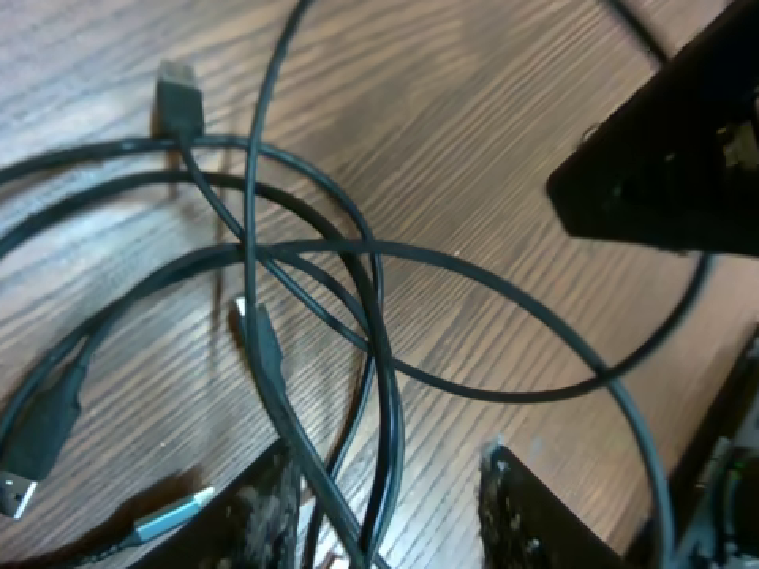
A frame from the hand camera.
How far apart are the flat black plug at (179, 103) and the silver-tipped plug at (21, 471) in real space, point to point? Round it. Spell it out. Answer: thirteen centimetres
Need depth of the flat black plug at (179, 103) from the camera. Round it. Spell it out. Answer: eighteen centimetres
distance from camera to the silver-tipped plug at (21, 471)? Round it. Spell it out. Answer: sixteen centimetres
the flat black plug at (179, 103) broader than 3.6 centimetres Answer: no
